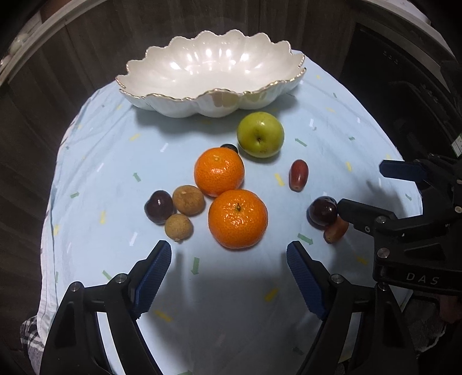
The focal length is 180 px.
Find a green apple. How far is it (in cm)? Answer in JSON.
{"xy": [260, 133], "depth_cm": 15.6}
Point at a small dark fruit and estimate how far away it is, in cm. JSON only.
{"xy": [159, 207], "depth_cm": 14.5}
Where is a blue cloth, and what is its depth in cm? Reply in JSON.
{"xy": [241, 317], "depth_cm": 11.8}
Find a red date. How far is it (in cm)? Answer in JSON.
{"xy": [299, 170], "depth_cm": 16.1}
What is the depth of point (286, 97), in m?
0.23
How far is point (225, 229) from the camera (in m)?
0.12
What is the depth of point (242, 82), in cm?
25.1
